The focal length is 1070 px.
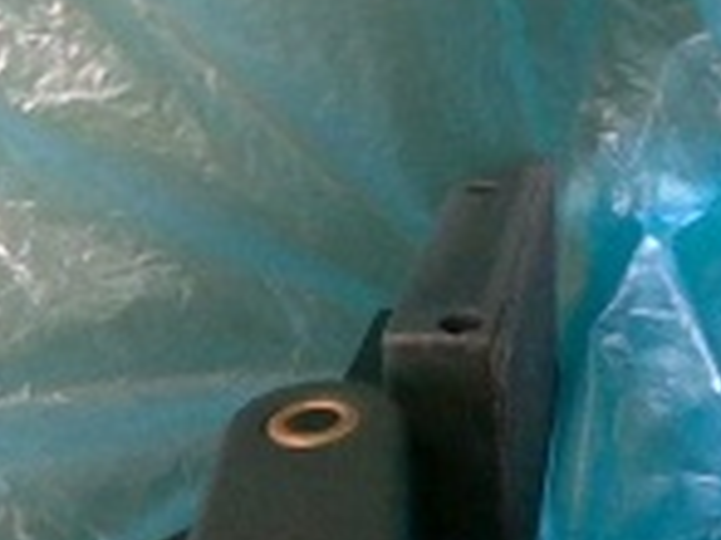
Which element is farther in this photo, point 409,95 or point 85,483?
point 85,483

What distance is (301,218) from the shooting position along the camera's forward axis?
5.29 inches

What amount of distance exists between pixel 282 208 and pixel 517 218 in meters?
0.048

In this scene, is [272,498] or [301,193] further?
[301,193]

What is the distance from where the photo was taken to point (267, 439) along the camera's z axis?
0.071 meters

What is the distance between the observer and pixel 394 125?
128 millimetres

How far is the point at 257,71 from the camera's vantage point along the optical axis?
12.8cm

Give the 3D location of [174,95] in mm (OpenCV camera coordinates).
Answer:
(-21, -21, 135)

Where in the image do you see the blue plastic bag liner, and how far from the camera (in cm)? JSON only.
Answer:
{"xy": [76, 120], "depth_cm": 14.6}

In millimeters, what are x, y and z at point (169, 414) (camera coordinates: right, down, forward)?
(-23, 18, 146)

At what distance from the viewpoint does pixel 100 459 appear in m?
0.148

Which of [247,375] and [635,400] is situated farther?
[247,375]

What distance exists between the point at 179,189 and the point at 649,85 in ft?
0.192

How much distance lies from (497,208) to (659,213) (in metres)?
0.033

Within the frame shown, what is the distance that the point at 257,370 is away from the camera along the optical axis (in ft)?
0.471

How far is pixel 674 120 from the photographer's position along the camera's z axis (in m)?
0.116

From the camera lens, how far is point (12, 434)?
15.4 centimetres
